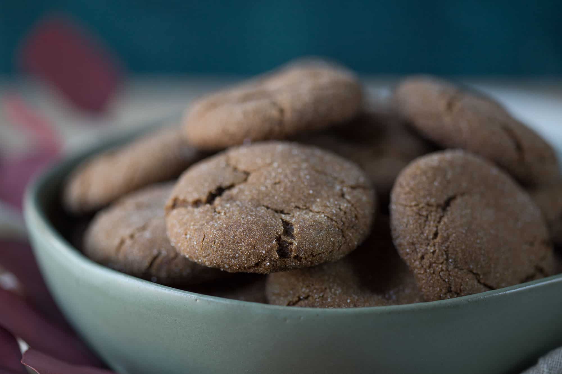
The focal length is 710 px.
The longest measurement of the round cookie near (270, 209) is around 64 millimeters.
